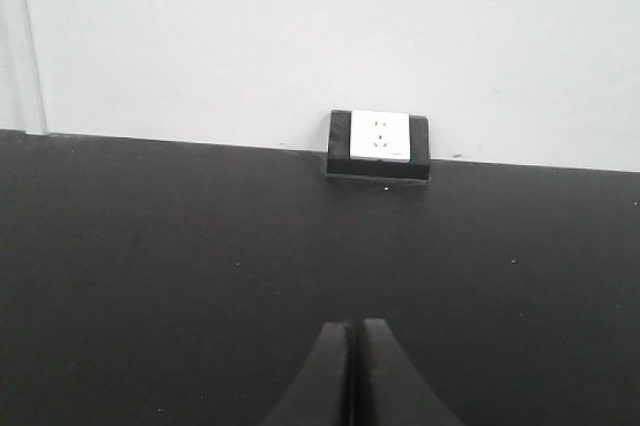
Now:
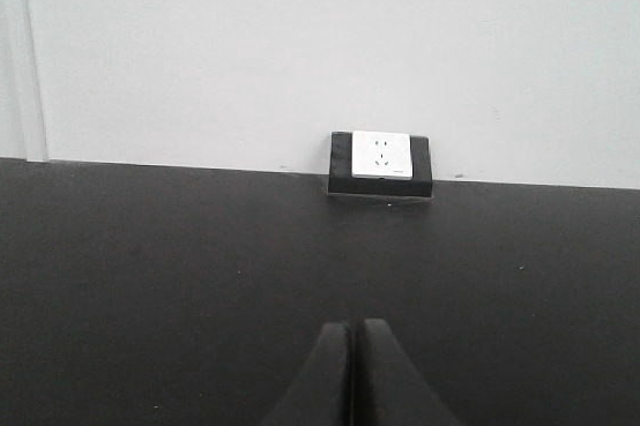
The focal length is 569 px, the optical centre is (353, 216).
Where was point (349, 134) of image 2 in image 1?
[348, 113]
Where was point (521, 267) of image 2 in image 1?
[515, 259]
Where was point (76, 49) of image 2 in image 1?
[72, 21]
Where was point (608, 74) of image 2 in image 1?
[613, 56]
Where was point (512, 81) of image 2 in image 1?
[515, 61]
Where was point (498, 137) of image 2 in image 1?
[499, 118]
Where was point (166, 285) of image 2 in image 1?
[166, 277]
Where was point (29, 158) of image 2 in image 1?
[28, 131]
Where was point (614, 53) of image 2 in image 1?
[620, 35]
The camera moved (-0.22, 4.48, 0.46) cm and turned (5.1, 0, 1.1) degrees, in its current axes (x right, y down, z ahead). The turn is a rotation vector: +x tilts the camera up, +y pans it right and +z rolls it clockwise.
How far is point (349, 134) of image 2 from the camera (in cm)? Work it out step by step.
Match in image 1: (348, 113)
Lens distortion: small
Without the rotation = (348, 113) rotated by (-5.1, 0, -1.1) degrees = (347, 165)
Disparity in y = 165 - 134 = 31 px
Pixels from centre = 165 - 216 = -51 px
Depth = (focal length × move down - pixels from centre × move ahead) / disparity = (569 × 4.48 - (-51) × 0.46) / 31 = (2549.12 - (-23.46)) / 31 = 2572.58 / 31 = 83.0 cm
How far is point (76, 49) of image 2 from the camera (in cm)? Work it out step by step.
Match in image 1: (72, 21)
Lens distortion: small
Without the rotation = (72, 21) rotated by (-5.1, 0, -1.1) degrees = (76, 81)
Disparity in y = 81 - 49 = 32 px
Pixels from centre = 81 - 216 = -135 px
Depth = (focal length × move down - pixels from centre × move ahead) / disparity = (569 × 4.48 - (-135) × 0.46) / 32 = (2549.12 - (-62.1)) / 32 = 2611.22 / 32 = 81.6 cm
